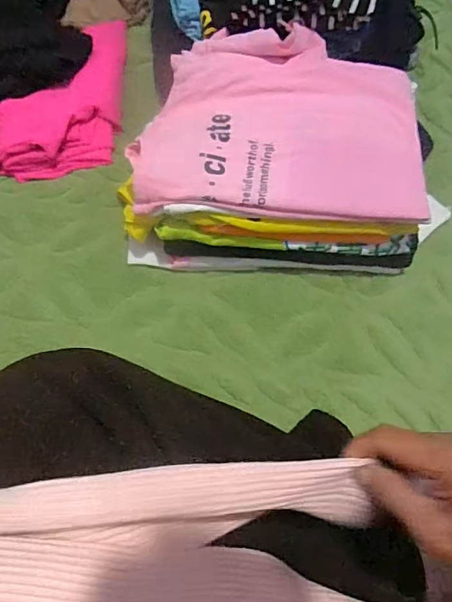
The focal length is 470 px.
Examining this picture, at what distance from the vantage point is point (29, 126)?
571 mm

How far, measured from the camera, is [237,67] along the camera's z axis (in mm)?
491

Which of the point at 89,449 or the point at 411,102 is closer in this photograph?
the point at 89,449

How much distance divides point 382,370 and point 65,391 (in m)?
0.30

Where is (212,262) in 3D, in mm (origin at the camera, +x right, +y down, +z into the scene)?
(-15, -42, 508)

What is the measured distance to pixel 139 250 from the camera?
1.671 feet

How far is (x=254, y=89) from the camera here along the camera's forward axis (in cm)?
49.4

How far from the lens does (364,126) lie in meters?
0.48

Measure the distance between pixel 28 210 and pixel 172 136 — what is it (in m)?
0.21

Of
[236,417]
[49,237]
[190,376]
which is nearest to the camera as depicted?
[236,417]

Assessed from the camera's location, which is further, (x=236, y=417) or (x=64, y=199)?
(x=64, y=199)

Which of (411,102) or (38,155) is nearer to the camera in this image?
(411,102)

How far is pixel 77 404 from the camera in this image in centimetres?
34.6

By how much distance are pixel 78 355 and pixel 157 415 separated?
0.258ft

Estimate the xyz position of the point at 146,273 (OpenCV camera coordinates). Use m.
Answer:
(-0.086, -0.030, 0.511)

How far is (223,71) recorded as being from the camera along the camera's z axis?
19.37 inches

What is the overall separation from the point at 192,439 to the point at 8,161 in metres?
0.41

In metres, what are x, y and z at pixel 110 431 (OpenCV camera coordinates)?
(-0.087, 0.099, 0.355)

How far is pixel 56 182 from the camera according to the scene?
581 mm

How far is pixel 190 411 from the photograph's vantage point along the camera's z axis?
15.26 inches

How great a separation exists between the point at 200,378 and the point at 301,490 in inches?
6.85

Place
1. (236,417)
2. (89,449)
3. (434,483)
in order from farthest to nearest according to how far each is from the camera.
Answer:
(236,417) > (89,449) > (434,483)

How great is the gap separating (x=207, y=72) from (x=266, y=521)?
44.7 cm
